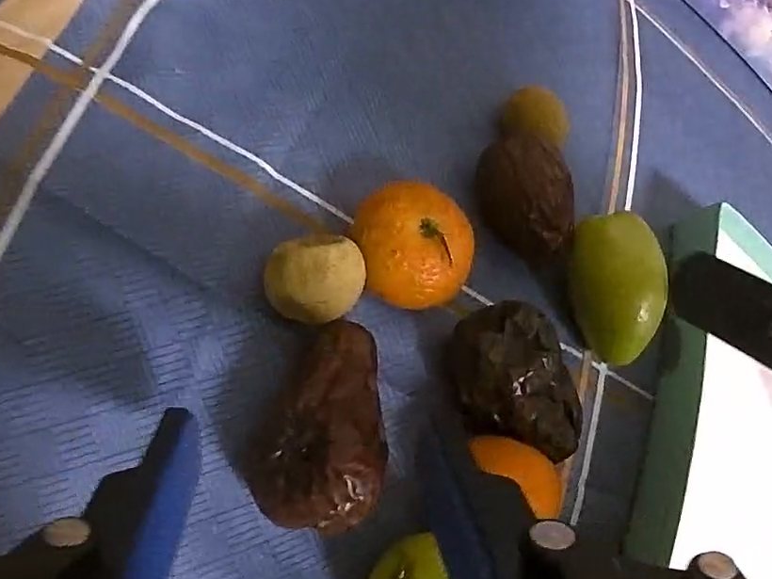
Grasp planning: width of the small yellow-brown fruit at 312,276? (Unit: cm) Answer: about 2.6 cm
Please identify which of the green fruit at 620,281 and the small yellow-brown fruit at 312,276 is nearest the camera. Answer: the small yellow-brown fruit
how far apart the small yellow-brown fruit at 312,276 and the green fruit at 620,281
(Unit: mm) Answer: about 104 mm
